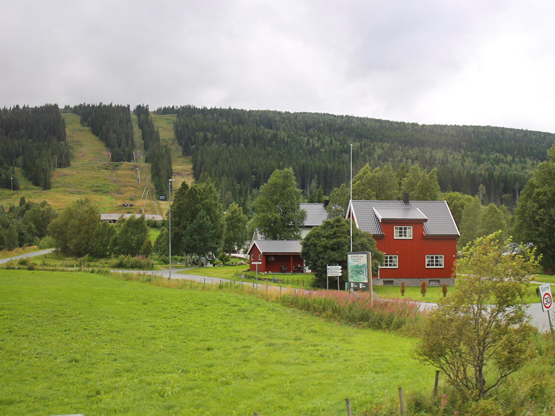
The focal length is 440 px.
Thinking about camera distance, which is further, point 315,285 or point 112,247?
point 112,247

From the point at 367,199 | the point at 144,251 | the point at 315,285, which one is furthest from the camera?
the point at 367,199

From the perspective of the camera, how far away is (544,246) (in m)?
35.0

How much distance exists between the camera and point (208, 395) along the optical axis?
10.8m

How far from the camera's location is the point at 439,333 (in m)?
9.24

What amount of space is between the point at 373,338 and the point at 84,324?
1122 cm

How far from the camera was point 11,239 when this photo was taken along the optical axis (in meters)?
71.6

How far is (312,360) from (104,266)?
129ft

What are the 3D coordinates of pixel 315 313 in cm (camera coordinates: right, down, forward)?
(187, 527, 2200)

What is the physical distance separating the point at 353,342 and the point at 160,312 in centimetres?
903

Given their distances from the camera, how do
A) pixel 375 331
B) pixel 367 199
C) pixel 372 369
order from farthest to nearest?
pixel 367 199 > pixel 375 331 > pixel 372 369

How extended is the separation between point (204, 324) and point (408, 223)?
30.2 meters

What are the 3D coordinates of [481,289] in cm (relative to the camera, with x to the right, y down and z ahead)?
(415, 167, 904)

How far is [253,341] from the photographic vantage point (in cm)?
1601

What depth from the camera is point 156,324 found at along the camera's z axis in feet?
58.7

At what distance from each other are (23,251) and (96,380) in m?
68.0

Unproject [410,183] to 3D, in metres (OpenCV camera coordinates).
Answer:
(23.65, -4.33, 78.94)

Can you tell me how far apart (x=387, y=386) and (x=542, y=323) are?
11262mm

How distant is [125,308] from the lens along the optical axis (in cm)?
2019

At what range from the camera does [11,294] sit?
20.3m

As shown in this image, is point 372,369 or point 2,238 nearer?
point 372,369

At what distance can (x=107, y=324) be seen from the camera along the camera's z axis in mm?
17178

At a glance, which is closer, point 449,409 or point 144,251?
point 449,409
